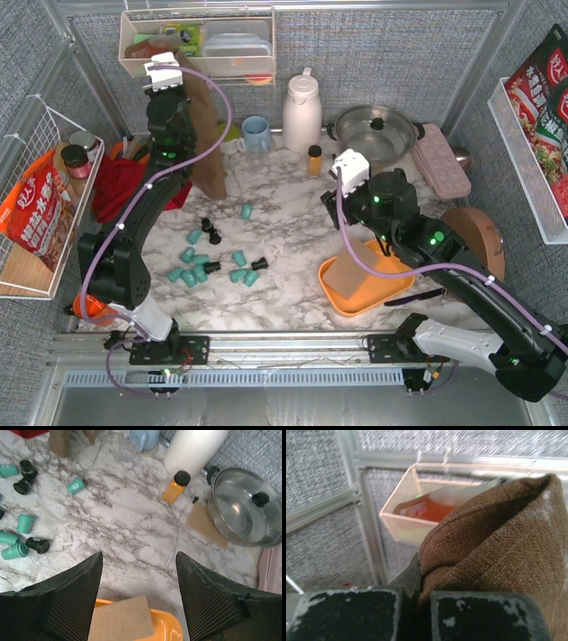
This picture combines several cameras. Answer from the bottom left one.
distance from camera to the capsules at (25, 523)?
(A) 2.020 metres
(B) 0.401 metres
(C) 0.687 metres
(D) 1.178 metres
B
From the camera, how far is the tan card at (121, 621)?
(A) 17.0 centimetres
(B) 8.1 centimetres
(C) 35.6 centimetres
C
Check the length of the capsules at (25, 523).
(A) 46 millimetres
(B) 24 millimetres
A
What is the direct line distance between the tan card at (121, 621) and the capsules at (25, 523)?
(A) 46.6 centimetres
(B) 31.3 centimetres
B
